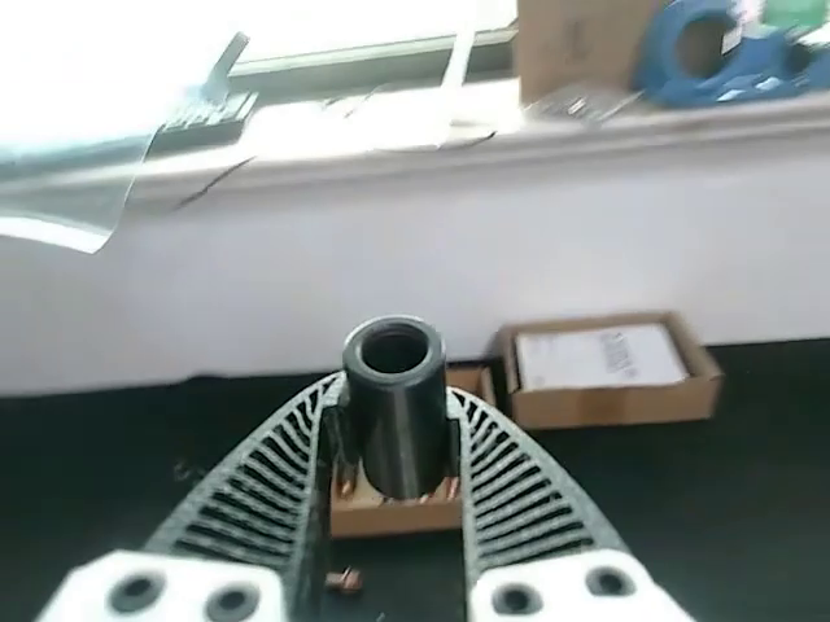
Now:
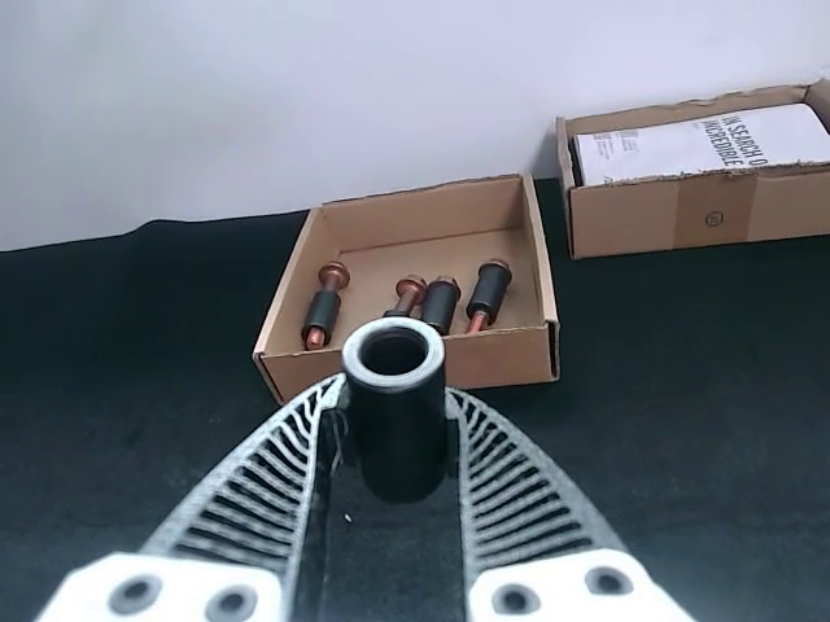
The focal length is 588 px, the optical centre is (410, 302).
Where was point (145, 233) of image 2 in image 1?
[191, 384]
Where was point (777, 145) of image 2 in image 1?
[643, 359]
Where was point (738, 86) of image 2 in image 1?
[622, 308]
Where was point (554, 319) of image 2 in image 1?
hidden
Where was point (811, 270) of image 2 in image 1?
[662, 448]
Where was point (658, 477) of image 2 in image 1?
hidden
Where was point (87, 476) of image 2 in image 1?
hidden
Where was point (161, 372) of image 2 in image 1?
hidden
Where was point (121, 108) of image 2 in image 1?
[189, 302]
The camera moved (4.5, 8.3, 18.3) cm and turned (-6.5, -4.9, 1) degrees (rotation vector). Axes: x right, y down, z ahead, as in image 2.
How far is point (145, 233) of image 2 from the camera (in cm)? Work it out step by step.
Same point in image 1: (191, 384)
Lens distortion: small
With the camera's turn undone = (191, 384) rotated by (6.5, 4.9, -1) degrees = (249, 319)
Parallax in x = 249 − 145 = 104 px
Pixels from centre = 249 − 410 = -161 px
Depth = (focal length × move right − pixels from centre × move ahead) / parallax = (588 × 4.5 − (-161) × 18.3) / 104 = (2646 − (-2946.3)) / 104 = 5592.3 / 104 = 53.8 cm
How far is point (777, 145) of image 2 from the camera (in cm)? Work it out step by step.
Same point in image 1: (643, 359)
Lens distortion: small
With the camera's turn undone = (643, 359) rotated by (6.5, 4.9, -1) degrees = (703, 288)
Parallax in y = 288 − 145 = 143 px
Pixels from centre = 288 − 302 = -14 px
Depth = (focal length × move down − pixels from centre × move ahead) / parallax = (588 × 8.3 − (-14) × 18.3) / 143 = (4880.4 − (-256.2)) / 143 = 5136.6 / 143 = 35.9 cm
